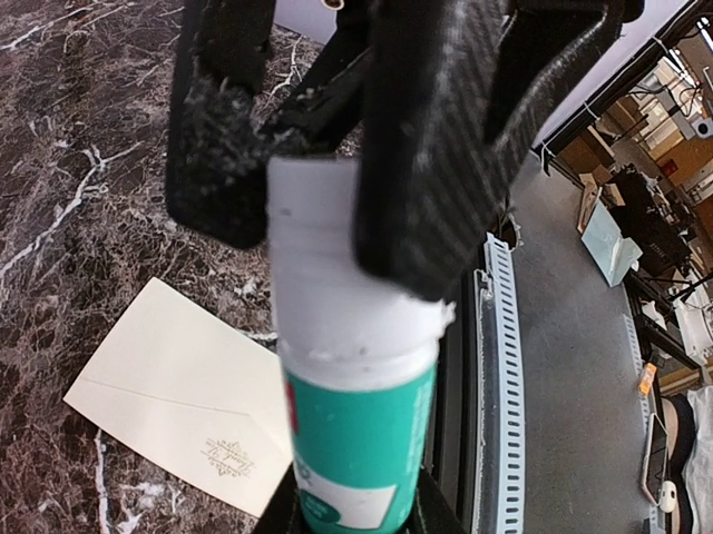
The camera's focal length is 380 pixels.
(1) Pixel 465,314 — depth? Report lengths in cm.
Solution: About 38 centimetres from the camera.
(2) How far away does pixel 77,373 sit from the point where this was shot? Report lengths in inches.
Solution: The depth is 8 inches.
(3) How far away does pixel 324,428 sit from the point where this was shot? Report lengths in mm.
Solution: Roughly 48 millimetres from the viewpoint.
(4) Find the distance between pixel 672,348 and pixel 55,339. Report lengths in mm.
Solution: My estimate is 1007 millimetres.
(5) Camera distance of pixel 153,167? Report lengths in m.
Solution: That's 0.30 metres.
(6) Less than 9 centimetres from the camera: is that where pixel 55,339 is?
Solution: No
